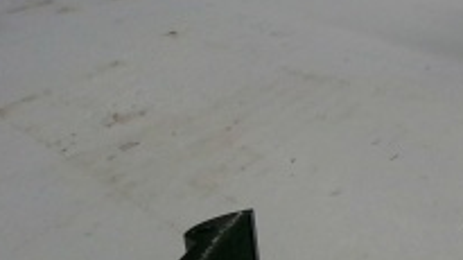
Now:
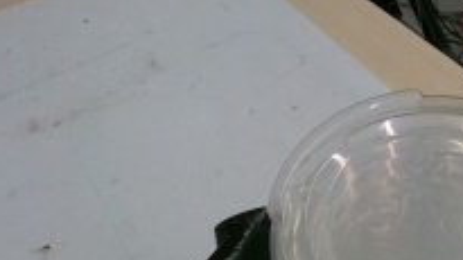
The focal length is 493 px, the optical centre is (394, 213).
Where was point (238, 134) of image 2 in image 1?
out of view
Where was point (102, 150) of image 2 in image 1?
out of view
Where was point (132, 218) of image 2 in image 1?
[240, 13]
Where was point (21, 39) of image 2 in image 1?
out of view
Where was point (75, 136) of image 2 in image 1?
out of view
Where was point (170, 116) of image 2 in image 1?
out of view
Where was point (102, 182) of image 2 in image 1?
[200, 6]
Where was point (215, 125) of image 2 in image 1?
out of view
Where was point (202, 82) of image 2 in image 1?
out of view
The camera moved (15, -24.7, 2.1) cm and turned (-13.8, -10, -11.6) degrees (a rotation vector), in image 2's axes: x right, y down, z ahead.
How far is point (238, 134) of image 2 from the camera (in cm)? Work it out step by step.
In image 1: out of view, so can't triangulate
Depth by eye ≈ 34.3 cm
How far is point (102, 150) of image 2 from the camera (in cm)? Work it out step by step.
In image 1: out of view, so can't triangulate
Depth by eye ≈ 34.0 cm
